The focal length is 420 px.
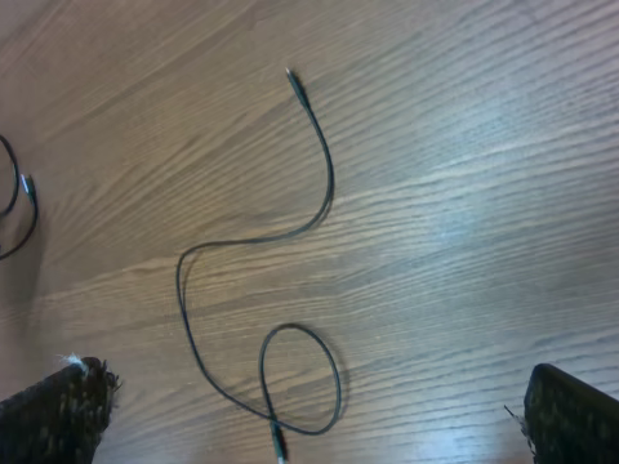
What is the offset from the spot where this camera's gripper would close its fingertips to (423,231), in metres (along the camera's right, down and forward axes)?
(0.101, -0.035, 0.284)

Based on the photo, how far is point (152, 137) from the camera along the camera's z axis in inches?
20.20

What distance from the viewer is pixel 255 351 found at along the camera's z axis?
47.6cm

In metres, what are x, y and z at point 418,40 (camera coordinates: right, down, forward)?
(0.097, -0.170, 0.365)

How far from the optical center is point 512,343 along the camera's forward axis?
1.161 ft

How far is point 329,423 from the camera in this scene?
1.452 feet

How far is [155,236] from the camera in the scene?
52.6 centimetres

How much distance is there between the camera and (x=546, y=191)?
33.1cm

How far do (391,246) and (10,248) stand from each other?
60.6cm

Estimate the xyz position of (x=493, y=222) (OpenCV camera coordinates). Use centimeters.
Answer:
(15.7, -0.8, 35.1)

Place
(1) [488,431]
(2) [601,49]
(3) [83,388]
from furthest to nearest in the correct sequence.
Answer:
(1) [488,431] → (2) [601,49] → (3) [83,388]

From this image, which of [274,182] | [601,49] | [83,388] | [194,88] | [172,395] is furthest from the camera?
[172,395]

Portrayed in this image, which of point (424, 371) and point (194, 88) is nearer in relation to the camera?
point (424, 371)

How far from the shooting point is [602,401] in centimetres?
7.2

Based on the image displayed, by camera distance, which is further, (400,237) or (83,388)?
(400,237)

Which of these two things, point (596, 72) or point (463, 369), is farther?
point (463, 369)

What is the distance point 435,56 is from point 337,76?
3.66 inches

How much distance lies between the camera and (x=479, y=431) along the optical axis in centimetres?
37.4

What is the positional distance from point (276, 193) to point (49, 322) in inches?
17.38

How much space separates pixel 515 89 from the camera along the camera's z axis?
334 millimetres

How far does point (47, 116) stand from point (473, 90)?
56.8 cm

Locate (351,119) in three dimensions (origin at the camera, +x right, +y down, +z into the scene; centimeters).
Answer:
(4.1, -10.8, 39.9)

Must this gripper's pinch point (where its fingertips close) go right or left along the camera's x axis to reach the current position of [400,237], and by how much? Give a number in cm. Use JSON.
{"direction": "right", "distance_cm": 8.2}

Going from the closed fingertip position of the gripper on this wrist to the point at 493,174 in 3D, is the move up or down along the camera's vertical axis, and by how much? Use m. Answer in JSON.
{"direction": "up", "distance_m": 0.083}

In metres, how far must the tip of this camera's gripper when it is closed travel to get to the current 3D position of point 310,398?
0.384

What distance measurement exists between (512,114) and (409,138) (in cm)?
8.7

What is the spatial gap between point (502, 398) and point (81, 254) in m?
0.550
